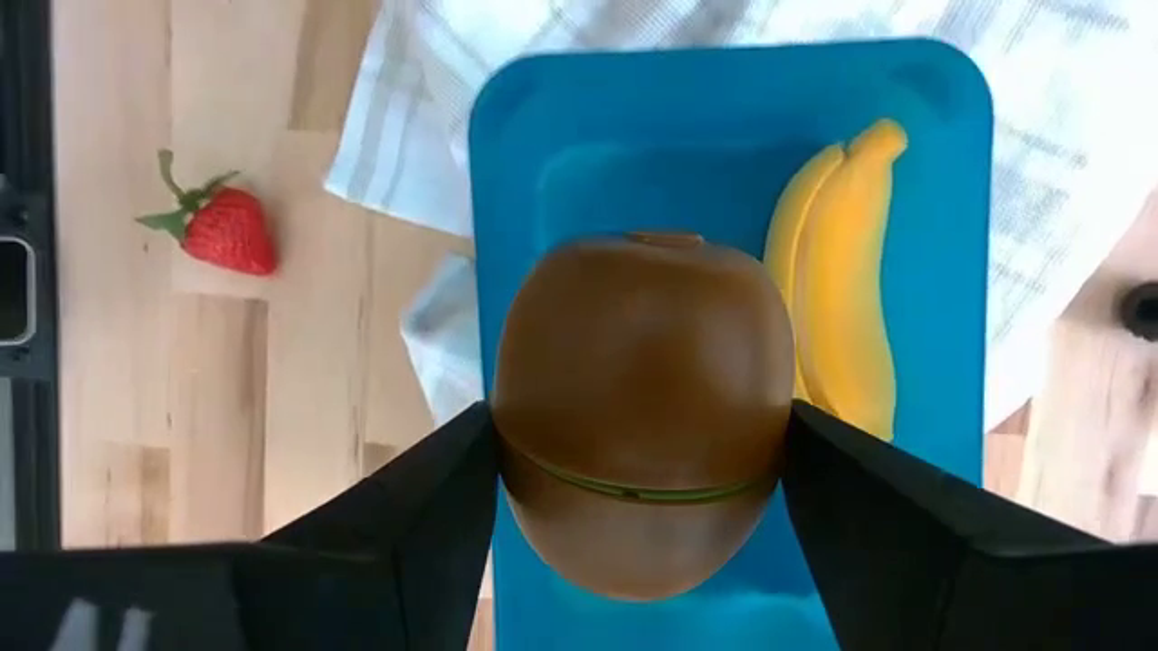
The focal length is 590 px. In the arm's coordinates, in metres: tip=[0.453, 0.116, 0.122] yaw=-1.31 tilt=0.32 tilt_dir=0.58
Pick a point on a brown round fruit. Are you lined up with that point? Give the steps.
Brown round fruit: at (645, 407)
Going straight down, the gripper lands at: (646, 427)
Gap right in the picture ≈ 0.000 m
Gap up in the picture ≈ 0.008 m
Picture right, in the arm's axes = (cos(yaw), sin(yaw)) = (cos(-1.31), sin(-1.31)) = (0.258, -0.966)
Picture up, in the arm's axes = (-sin(yaw), cos(yaw)) = (0.966, 0.258)
Move = gap right × picture right + gap up × picture up = 0.000 × (0.258, -0.966) + 0.008 × (0.966, 0.258) = (0.008, 0.002) m
New position = tip + move = (0.453, 0.116) + (0.008, 0.002) = (0.461, 0.118) m
Distance to move = √(0.008² + 0.002²) = 0.008 m
Lined up (within 0.02 m)? 0.008 < 0.02, so yes
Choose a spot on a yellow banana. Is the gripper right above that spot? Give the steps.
Yellow banana: at (836, 272)
Going straight down, the gripper lands at: (646, 427)
Gap right in the picture ≈ 0.055 m
Gap up in the picture ≈ 0.032 m
Picture right, in the arm's axes = (cos(yaw), sin(yaw)) = (cos(-1.31), sin(-1.31)) = (0.258, -0.966)
Picture up, in the arm's axes = (-sin(yaw), cos(yaw)) = (0.966, 0.258)
Move = gap right × picture right + gap up × picture up = 0.055 × (0.258, -0.966) + 0.032 × (0.966, 0.258) = (0.045, -0.045) m
New position = tip + move = (0.453, 0.116) + (0.045, -0.045) = (0.498, 0.071) m
Distance to move = √(0.045² + (-0.045)²) = 0.064 m
Lined up (within 0.02 m)? 0.064 ≥ 0.02, so no
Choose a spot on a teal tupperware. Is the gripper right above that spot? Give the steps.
Teal tupperware: at (726, 109)
Going straight down, the gripper lands at: (646, 427)
Gap right in the picture ≈ 0.023 m
Gap up in the picture ≈ 0.081 m
Picture right, in the arm's axes = (cos(yaw), sin(yaw)) = (cos(-1.31), sin(-1.31)) = (0.258, -0.966)
Picture up, in the arm's axes = (-sin(yaw), cos(yaw)) = (0.966, 0.258)
Move = gap right × picture right + gap up × picture up = 0.023 × (0.258, -0.966) + 0.081 × (0.966, 0.258) = (0.084, -0.001) m
New position = tip + move = (0.453, 0.116) + (0.084, -0.001) = (0.537, 0.115) m
Distance to move = √(0.084² + (-0.001)²) = 0.084 m
Lined up (within 0.02 m)? 0.084 ≥ 0.02, so no
